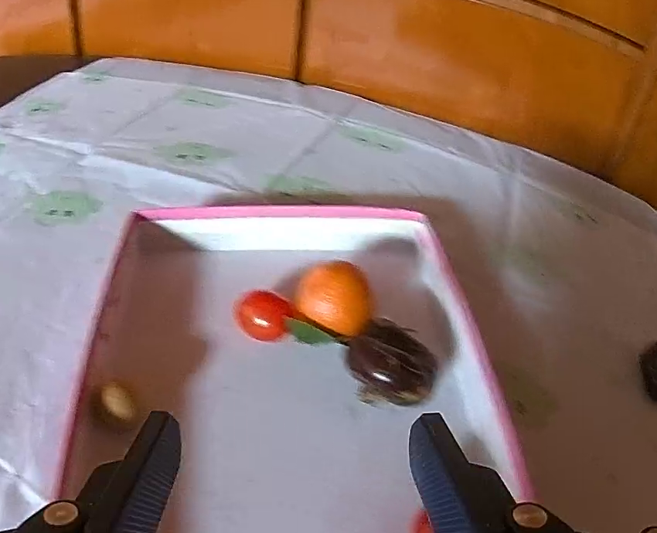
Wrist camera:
farther one between the spot at (86, 529) and the spot at (214, 141) ... The spot at (214, 141).
range to the spot at (339, 313) ... 0.230 metres.
range to the spot at (69, 320) ... 0.242 metres.
the spot at (633, 146) depth value ... 0.442 metres.
estimated depth of the spot at (314, 123) ... 0.444 metres.
depth to the spot at (127, 487) ... 0.078 metres.
